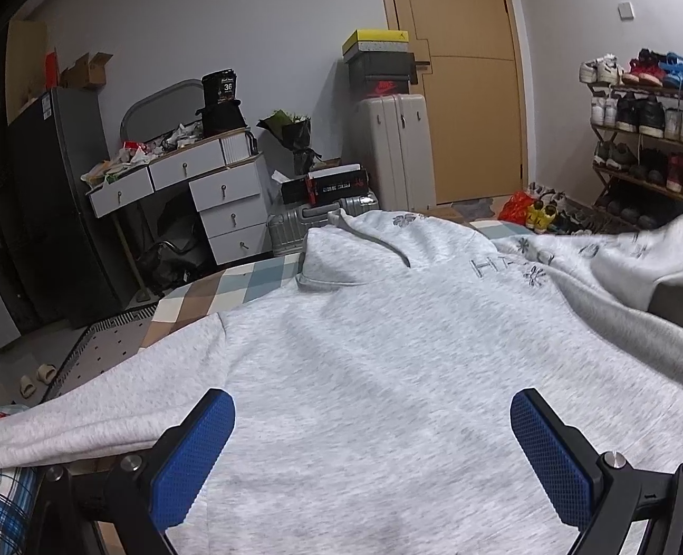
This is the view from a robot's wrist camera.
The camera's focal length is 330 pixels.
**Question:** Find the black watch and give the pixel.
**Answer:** This photo doesn't show any black watch.

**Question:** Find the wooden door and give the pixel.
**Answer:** <455, 72>

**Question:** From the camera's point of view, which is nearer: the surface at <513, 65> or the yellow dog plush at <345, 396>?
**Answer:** The camera can't see the yellow dog plush from here.

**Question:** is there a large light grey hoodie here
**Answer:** Yes.

